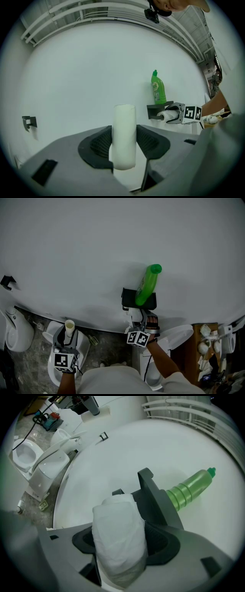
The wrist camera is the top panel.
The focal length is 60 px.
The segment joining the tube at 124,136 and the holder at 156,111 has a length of 384 millimetres.
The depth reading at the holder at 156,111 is 376 millimetres.
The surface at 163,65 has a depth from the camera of 488 millimetres.
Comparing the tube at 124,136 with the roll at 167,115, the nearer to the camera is the tube.
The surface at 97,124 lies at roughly 297 millimetres from the camera.
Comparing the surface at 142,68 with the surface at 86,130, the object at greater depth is the surface at 142,68.
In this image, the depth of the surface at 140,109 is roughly 359 millimetres.
